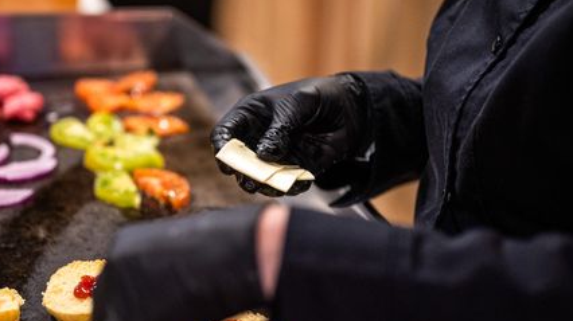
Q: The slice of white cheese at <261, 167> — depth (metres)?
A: I'd say 1.191 meters.
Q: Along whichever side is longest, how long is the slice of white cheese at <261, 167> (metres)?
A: Around 0.072 meters, longest side.
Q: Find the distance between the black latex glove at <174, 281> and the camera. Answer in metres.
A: 0.997 meters.
